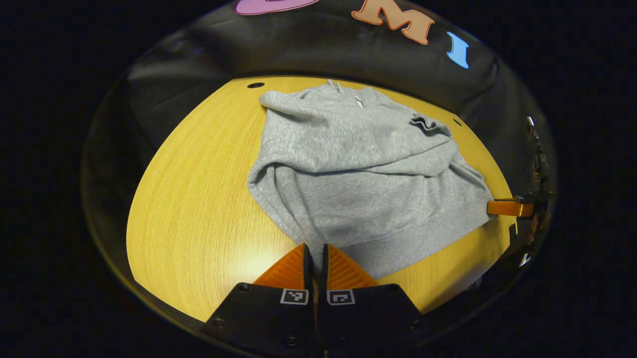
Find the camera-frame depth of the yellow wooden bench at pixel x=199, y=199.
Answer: 165 mm.
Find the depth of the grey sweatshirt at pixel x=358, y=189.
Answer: 183 mm.
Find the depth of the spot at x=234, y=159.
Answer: 206 mm.
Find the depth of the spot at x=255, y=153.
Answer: 214 mm.
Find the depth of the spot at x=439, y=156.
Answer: 210 mm.
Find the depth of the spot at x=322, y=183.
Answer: 185 mm.
